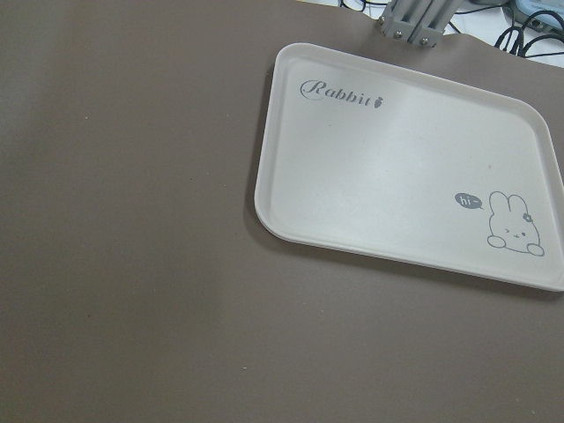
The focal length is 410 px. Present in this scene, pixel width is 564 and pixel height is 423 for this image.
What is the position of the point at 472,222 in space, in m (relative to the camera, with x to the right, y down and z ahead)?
(0.177, 0.009, 0.379)

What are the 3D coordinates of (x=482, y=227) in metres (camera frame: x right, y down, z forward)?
(0.186, 0.013, 0.379)

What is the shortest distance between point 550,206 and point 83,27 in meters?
0.49

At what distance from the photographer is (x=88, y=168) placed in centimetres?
32.1

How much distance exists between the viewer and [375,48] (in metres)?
0.46

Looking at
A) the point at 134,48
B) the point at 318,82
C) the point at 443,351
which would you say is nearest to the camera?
the point at 443,351

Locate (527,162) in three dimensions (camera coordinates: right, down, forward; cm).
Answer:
(25.9, -5.4, 43.2)

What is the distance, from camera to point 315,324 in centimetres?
30.6

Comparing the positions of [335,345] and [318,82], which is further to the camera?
[318,82]

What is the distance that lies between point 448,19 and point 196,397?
17.54 inches

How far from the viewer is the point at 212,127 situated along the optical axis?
14.33 inches

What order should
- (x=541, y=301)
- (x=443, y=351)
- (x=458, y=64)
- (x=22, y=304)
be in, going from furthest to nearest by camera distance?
(x=458, y=64), (x=541, y=301), (x=443, y=351), (x=22, y=304)

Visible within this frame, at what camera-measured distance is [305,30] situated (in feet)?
1.47

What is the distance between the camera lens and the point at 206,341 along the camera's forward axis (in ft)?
0.93

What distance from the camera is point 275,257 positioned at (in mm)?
322

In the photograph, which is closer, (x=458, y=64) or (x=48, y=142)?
(x=48, y=142)

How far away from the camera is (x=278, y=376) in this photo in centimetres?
28.4

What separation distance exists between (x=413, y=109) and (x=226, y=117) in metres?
0.20

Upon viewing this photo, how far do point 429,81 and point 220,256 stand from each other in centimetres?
30.1

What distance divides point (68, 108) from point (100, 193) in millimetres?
85

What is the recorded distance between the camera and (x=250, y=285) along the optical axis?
308 millimetres

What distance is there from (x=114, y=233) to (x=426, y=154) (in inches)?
11.59

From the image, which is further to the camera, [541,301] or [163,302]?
[541,301]
